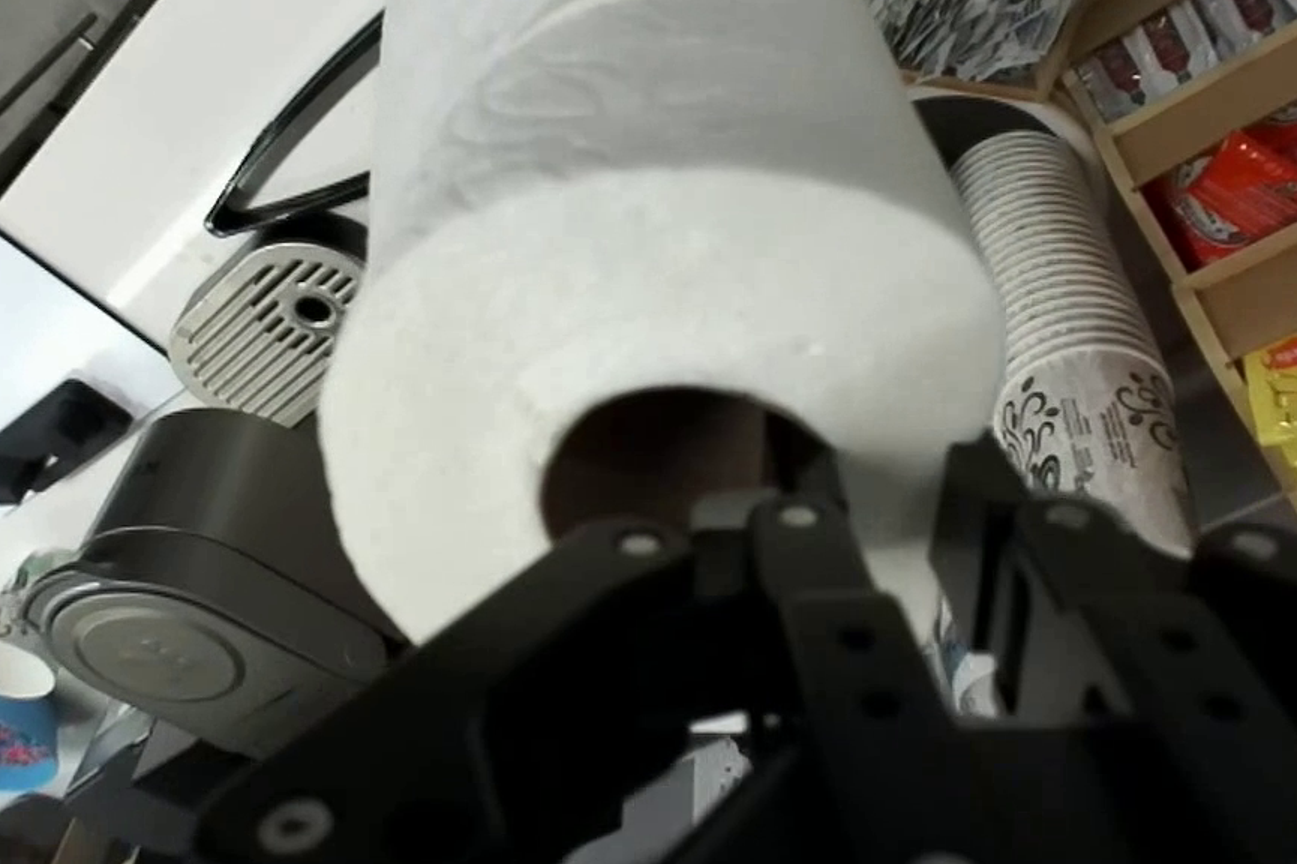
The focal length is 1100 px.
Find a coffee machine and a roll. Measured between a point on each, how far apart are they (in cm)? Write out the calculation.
Coffee machine: at (194, 609), depth ≈ 54.2 cm
Roll: at (658, 263), depth ≈ 13.7 cm
Offset in the image plane ≈ 26.6 cm
Depth offset = 54.2 - 13.7 = 40.5 cm
Straight-line distance = √(offset in the image plane² + depth offset²) = √(26.6² + 40.5²) = 48.5 cm
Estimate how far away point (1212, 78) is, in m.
0.542
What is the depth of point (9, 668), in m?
0.970
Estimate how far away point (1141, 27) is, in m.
0.639
